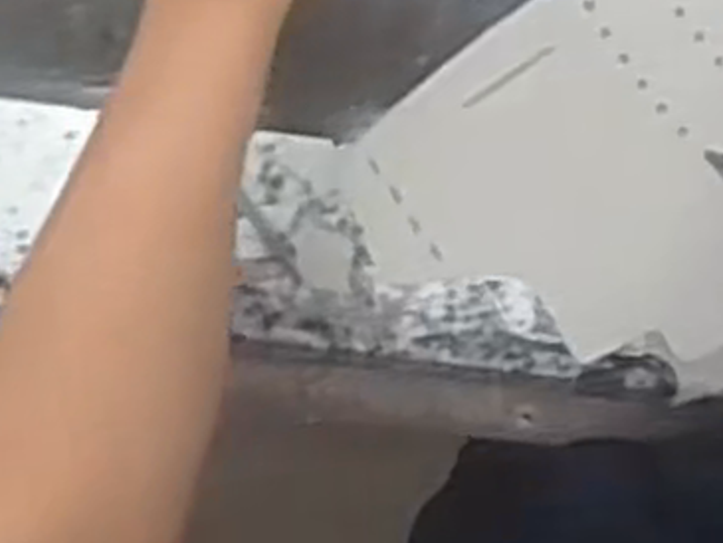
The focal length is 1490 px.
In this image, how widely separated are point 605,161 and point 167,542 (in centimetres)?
24.8

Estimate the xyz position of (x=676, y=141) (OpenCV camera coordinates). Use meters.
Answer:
(0.131, -0.053, 0.608)

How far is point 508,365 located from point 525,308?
0.088 ft

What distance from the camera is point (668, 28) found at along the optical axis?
59.8 cm

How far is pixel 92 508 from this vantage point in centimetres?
45.8

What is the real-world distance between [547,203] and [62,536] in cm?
26.1

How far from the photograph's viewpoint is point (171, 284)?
0.485 meters

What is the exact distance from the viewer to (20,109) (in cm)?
67.1

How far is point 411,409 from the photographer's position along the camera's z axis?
0.640 m

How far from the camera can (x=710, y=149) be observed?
606 mm

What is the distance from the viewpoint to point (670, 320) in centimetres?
62.5

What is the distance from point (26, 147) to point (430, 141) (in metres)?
0.181

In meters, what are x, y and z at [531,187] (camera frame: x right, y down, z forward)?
(0.072, -0.035, 0.626)

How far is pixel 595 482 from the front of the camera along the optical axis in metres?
0.560

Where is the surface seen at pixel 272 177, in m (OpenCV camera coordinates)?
(-0.038, -0.041, 0.660)

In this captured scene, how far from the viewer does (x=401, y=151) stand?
626mm
